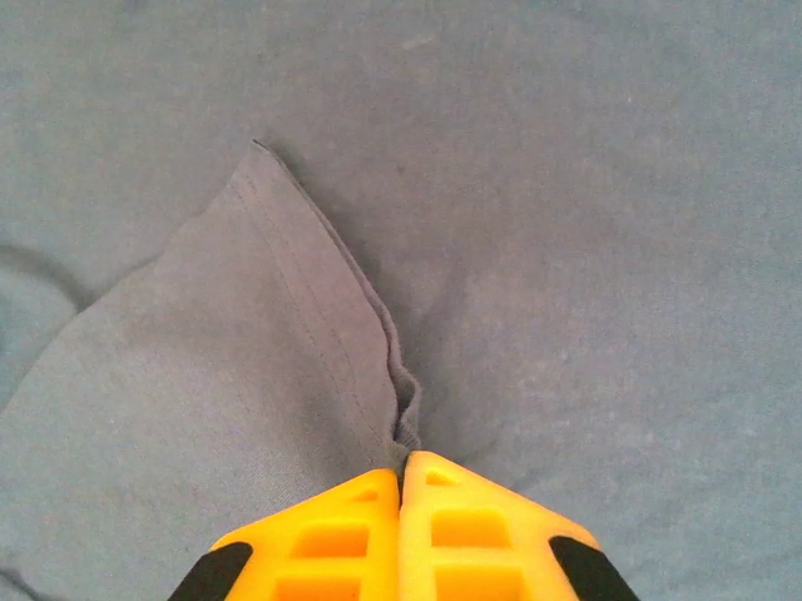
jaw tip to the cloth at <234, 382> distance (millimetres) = 99
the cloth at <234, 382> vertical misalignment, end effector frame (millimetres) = down: 30
